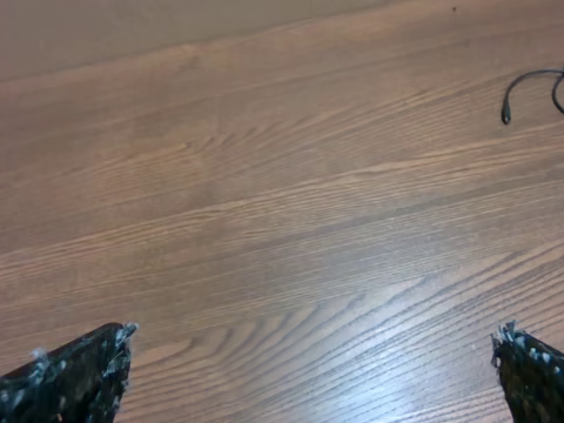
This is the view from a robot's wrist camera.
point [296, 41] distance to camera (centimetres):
67
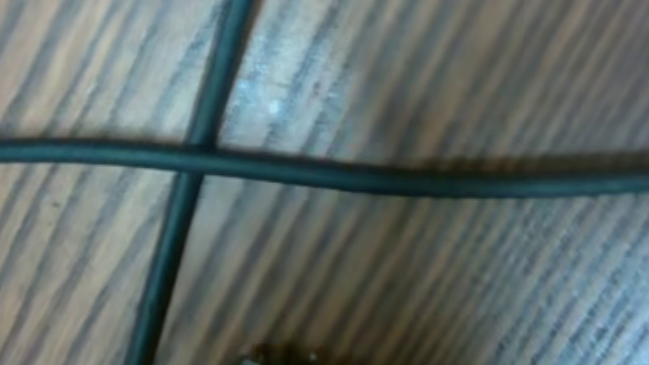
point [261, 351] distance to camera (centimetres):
10
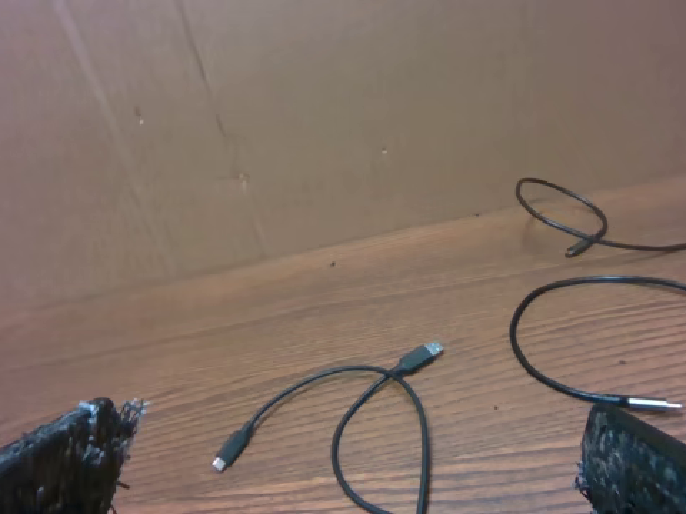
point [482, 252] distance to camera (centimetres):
52
